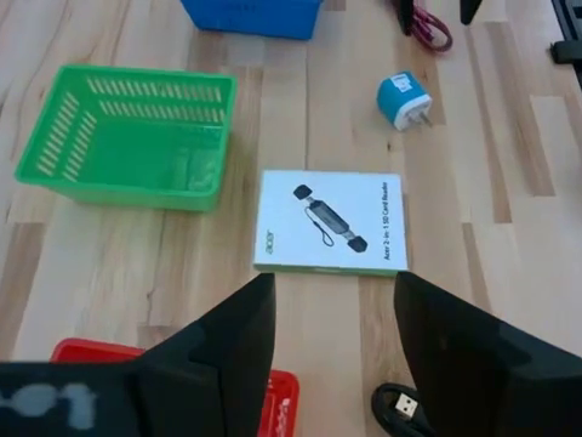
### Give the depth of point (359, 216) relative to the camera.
Approximately 32.1 cm.

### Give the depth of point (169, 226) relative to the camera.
Approximately 33.9 cm.

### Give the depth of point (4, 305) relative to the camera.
Approximately 31.6 cm.

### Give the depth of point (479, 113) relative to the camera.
Approximately 37.8 cm.

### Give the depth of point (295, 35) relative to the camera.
Approximately 41.8 cm.

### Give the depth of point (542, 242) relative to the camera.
Approximately 32.2 cm.

